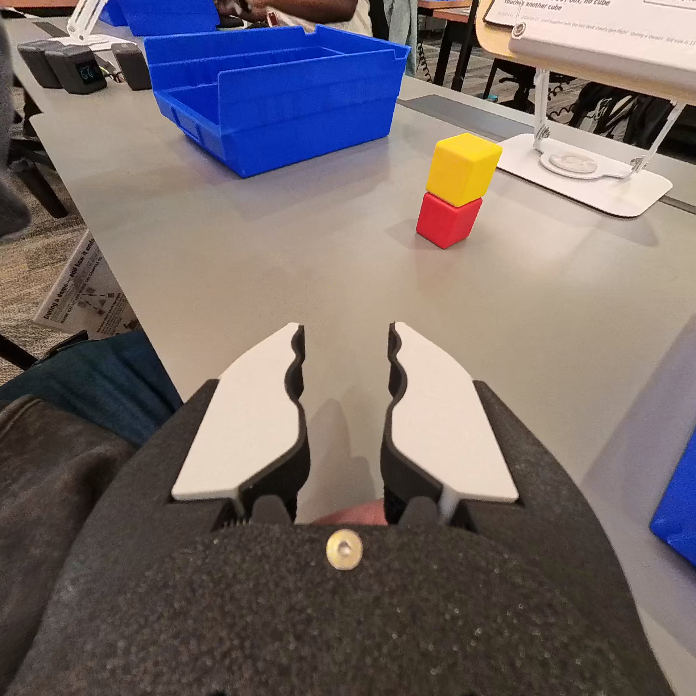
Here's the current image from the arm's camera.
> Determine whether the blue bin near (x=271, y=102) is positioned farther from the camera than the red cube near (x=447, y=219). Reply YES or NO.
YES
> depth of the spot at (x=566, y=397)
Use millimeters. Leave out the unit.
200
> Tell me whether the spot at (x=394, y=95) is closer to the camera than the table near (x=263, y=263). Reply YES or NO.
NO
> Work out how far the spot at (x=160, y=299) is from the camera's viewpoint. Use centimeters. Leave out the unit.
24.2
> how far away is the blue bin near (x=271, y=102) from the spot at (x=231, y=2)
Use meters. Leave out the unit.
1.151
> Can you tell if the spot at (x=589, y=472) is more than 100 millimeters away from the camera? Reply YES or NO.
YES
